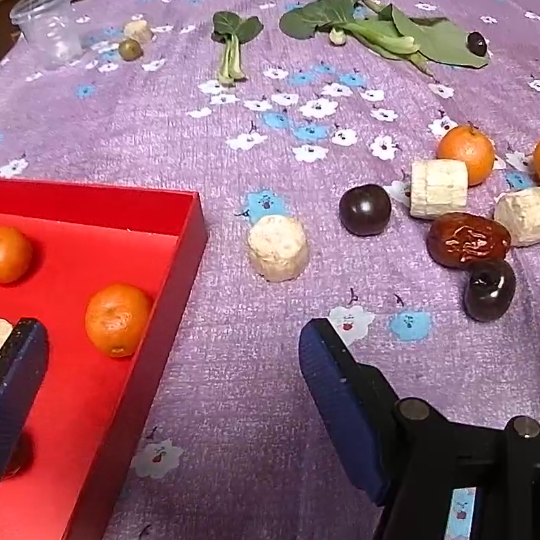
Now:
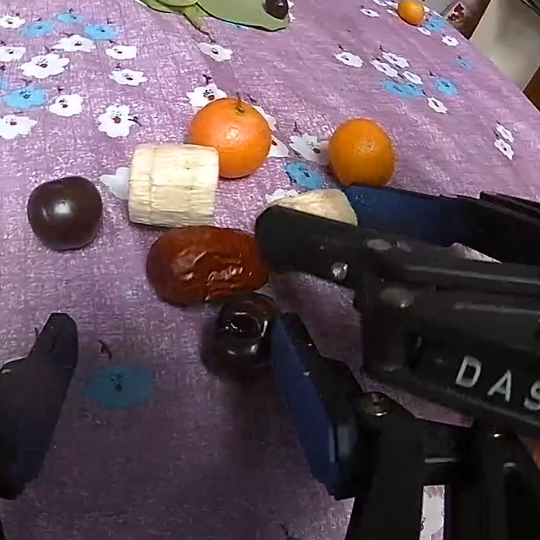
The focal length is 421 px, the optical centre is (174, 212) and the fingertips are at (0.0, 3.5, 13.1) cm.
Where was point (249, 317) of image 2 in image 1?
[490, 273]
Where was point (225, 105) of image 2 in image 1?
[462, 131]
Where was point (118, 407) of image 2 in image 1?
[410, 338]
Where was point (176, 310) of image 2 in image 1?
[445, 273]
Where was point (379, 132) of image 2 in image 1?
out of view
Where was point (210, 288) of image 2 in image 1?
[465, 253]
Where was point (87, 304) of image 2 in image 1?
[385, 271]
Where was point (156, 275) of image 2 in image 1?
[433, 248]
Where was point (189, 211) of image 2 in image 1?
[451, 203]
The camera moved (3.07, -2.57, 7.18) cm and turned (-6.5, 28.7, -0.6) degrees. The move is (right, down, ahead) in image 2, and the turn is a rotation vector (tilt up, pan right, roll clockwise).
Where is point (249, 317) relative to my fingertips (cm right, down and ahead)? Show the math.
In image 1: (490, 273)
Lens distortion: too large to triangulate
Depth by eye ≈ 12.3 cm
Right of the camera ≈ 2.3 cm
Down from the camera ≈ 3.2 cm
From the fingertips = (right, down, depth) − fingertips = (2.3, 3.2, 12.3) − (0.0, 3.5, 13.1) = (2.3, -0.3, -0.8) cm
Between the fingers? maybe
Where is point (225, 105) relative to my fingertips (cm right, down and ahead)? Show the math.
In image 1: (462, 131)
Lens distortion: too large to triangulate
Depth by eye ≈ 17.7 cm
Right of the camera = (x − centre x) × depth ÷ focal length = (225 − 174) × 17.7 ÷ 421 = 2.1 cm
Down from the camera = (y − centre y) × depth ÷ focal length = (105 − 212) × 17.7 ÷ 421 = -4.5 cm
From the fingertips = (right, down, depth) − fingertips = (2.1, -4.5, 17.7) − (0.0, 3.5, 13.1) = (2.1, -8.0, 4.6) cm
Between the fingers? no
